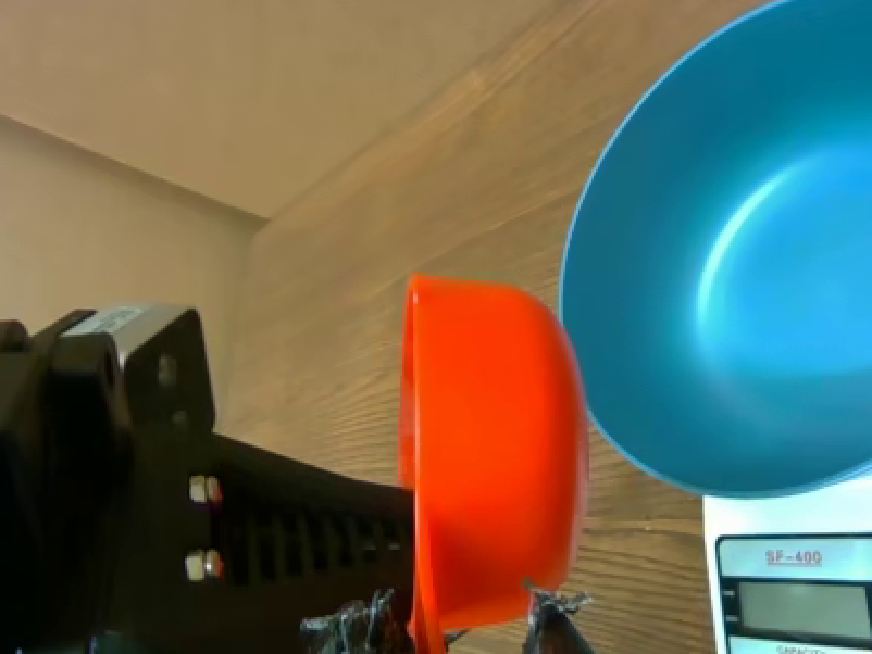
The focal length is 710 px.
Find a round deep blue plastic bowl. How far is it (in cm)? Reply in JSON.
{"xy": [820, 233], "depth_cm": 27.3}
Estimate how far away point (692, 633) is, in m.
0.326
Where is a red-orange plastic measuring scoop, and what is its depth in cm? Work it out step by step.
Position in the image: (494, 463)
Edges: (414, 525), (579, 525)
Apparent span = 579 − 414 = 165 px
Physical span ≈ 2.6 cm
Depth = focal length × physical span / apparent span = 710 × 2.6 / 165 = 11.2 cm
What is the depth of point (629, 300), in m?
0.300
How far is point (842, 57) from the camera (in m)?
0.236
